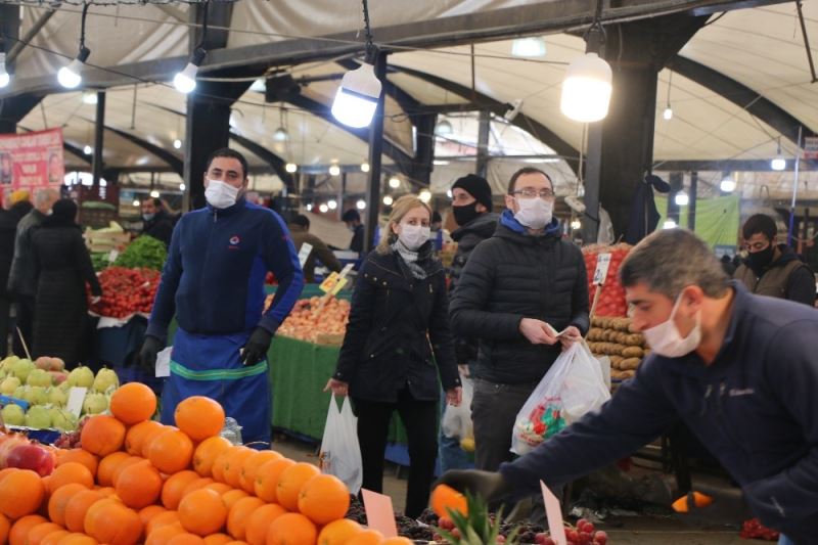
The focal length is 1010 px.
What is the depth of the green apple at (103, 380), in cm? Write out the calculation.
Edge pixels: (92, 384), (119, 384)
True size ≈ 15.6 cm
Size in the image = 119 − 92 = 27 px
Distance from the camera = focal length × true size / size in the image = 1010 × 15.6 / 27 = 583.6 cm
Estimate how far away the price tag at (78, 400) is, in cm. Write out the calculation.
Edge pixels: (83, 387), (74, 417)
True size ≈ 16.7 cm
Size in the image = √((83 − 74)² + (417 − 387)²) = 31 px
Distance from the camera = focal length × true size / size in the image = 1010 × 16.7 / 31 = 544.1 cm
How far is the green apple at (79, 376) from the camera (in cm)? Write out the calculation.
Edge pixels: (67, 377), (94, 377)
True size ≈ 15.8 cm
Size in the image = 94 − 67 = 27 px
Distance from the camera = focal length × true size / size in the image = 1010 × 15.8 / 27 = 591.0 cm
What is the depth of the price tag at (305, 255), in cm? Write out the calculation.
Edge pixels: (311, 244), (301, 267)
True size ≈ 24.9 cm
Size in the image = √((311 − 301)² + (267 − 244)²) = 25 px
Distance from the camera = focal length × true size / size in the image = 1010 × 24.9 / 25 = 1006.0 cm
